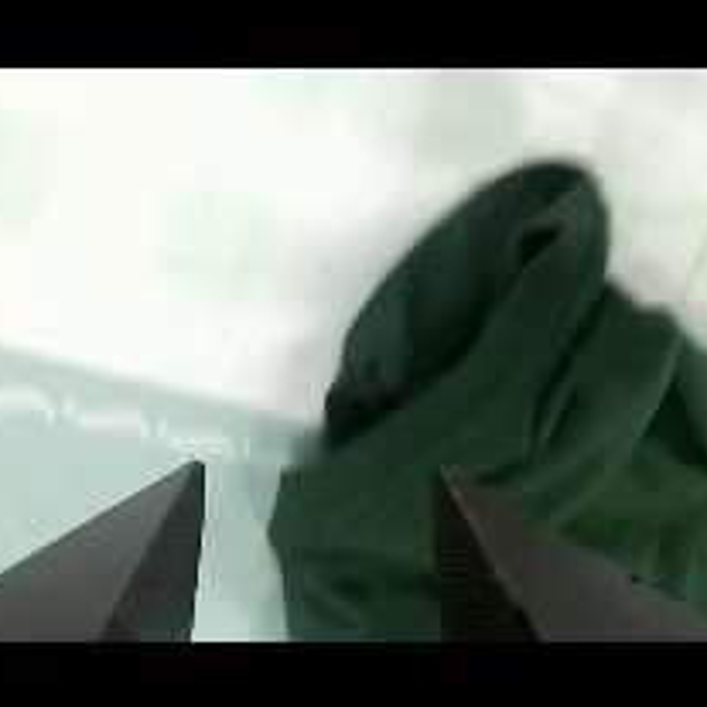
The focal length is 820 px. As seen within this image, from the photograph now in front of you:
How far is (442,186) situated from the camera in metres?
0.327

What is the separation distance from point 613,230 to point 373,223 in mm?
116

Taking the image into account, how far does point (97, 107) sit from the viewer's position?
27.0 cm

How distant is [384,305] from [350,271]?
1.9 cm

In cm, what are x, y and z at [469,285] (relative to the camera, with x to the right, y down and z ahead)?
(4.7, -2.7, 33.2)

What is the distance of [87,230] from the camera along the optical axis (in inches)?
10.92

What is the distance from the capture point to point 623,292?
0.357 metres

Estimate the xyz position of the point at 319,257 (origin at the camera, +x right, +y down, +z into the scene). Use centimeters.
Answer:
(-1.3, -3.6, 31.2)

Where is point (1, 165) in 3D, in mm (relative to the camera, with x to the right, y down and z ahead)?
(-113, -61, 262)

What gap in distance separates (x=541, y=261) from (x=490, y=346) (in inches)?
1.56

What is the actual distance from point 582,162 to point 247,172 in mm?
145

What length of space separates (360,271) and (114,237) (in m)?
0.094

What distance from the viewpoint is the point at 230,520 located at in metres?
0.325

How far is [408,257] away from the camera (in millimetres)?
325

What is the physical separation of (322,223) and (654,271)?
0.537 ft

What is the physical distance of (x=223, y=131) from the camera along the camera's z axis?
287 mm

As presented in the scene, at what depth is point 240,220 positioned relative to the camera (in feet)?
0.975

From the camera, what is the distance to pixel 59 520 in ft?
0.975
